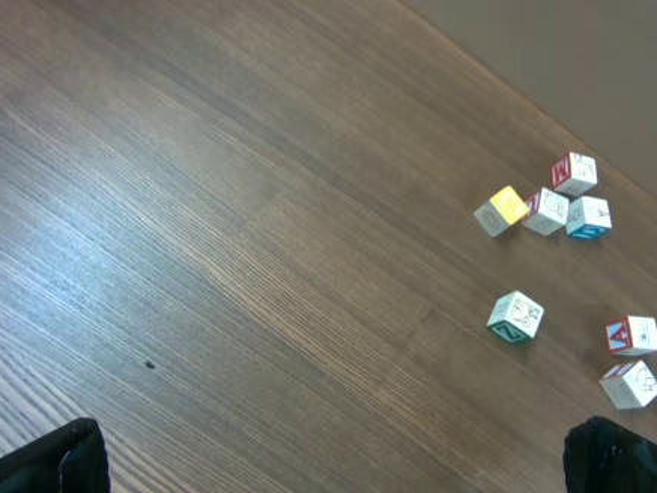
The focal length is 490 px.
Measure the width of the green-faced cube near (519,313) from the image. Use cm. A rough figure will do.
4 cm
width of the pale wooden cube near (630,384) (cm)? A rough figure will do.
4 cm
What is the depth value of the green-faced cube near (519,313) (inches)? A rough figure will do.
16 in
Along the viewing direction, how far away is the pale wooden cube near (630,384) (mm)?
412 mm
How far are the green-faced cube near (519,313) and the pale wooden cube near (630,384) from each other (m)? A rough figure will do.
0.12 m
